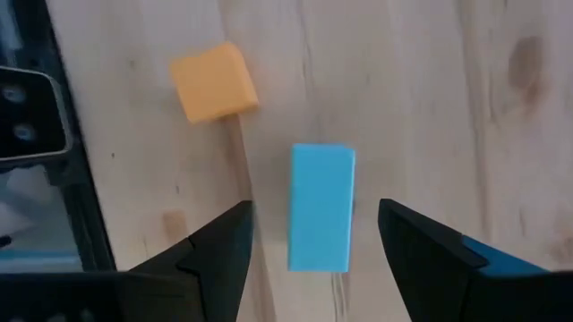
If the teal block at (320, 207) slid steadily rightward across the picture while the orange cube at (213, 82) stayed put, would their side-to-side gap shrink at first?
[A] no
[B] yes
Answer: [A] no
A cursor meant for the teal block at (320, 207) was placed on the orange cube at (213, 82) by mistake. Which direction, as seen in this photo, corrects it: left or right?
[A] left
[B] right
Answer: [B] right
